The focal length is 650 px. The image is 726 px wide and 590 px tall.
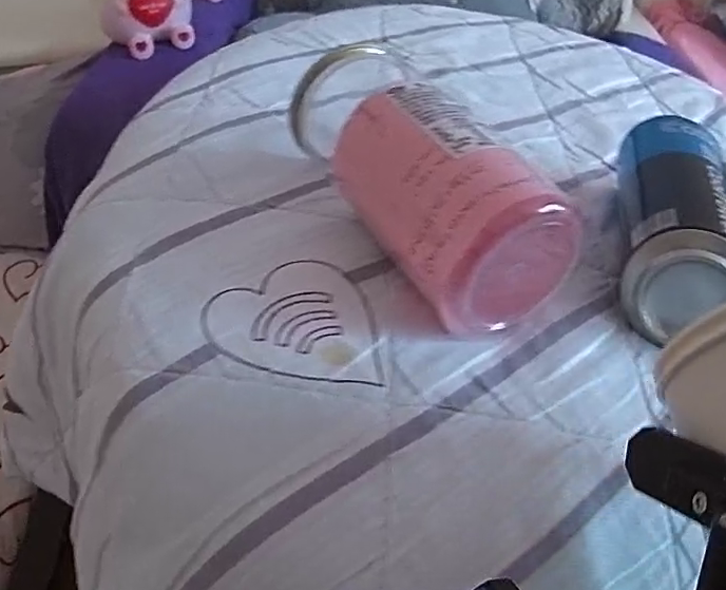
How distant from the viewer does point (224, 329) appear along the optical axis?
0.24 metres

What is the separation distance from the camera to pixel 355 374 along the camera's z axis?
230mm

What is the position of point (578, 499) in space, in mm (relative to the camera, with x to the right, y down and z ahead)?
(77, 65, 207)

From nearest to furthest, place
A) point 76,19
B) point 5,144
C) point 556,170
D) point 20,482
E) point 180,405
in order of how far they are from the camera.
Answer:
1. point 180,405
2. point 556,170
3. point 20,482
4. point 5,144
5. point 76,19

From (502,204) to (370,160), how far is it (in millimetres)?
62

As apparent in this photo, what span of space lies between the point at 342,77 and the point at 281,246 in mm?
102

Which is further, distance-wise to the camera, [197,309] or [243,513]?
[197,309]

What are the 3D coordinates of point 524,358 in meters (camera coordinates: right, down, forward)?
(0.064, 0.023, 0.249)

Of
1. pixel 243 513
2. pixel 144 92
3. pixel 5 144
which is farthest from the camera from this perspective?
pixel 5 144

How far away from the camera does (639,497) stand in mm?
211

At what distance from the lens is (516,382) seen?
23.9 cm

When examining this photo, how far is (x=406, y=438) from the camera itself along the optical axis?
214 mm

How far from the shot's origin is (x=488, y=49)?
0.47 m

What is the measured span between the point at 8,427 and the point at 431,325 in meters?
0.28

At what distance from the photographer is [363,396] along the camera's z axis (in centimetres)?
22.4

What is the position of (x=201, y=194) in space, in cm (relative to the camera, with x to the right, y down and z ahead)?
(-7.4, -4.8, 29.6)

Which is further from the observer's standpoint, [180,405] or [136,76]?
[136,76]

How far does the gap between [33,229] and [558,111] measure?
75.2 centimetres

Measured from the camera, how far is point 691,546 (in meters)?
0.20

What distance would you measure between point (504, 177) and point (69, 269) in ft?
0.63

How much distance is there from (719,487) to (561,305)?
0.471 ft

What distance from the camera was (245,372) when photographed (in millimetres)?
225

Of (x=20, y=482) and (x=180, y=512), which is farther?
(x=20, y=482)
